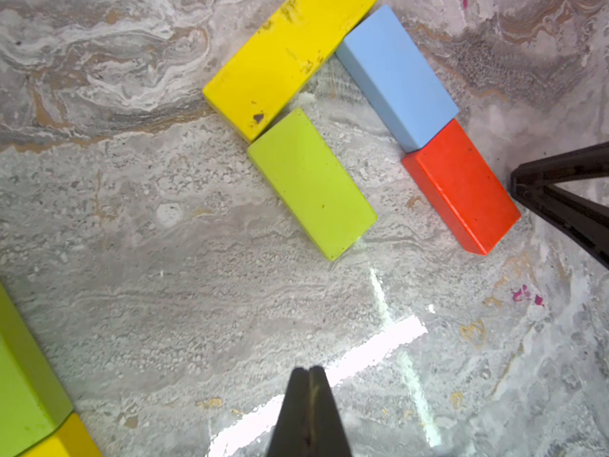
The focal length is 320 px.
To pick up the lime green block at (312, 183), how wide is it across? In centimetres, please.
That'd be about 3 centimetres.

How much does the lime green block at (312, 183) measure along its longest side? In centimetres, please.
It comes to about 6 centimetres.

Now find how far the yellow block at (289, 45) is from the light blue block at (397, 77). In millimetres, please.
Roughly 52 millimetres.

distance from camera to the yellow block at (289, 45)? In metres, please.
Estimated at 0.14 metres.

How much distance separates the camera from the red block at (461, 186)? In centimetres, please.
16 centimetres, roughly.

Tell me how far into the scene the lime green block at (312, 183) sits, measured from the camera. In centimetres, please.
Estimated at 14 centimetres.

